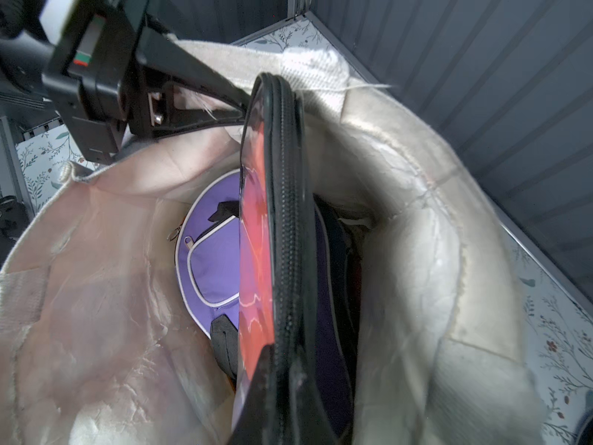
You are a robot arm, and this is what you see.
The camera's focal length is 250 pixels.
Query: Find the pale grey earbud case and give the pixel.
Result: I can't see the pale grey earbud case here.
